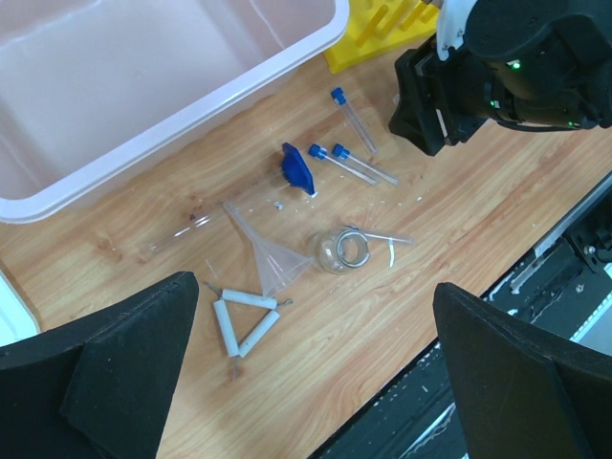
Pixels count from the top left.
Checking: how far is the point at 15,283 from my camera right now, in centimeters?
36.7 cm.

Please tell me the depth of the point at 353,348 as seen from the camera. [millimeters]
439 mm.

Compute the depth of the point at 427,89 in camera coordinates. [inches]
13.9 in.

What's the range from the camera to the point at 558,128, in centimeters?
30.5 cm.

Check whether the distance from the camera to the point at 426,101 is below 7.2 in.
No.

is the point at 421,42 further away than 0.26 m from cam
Yes.

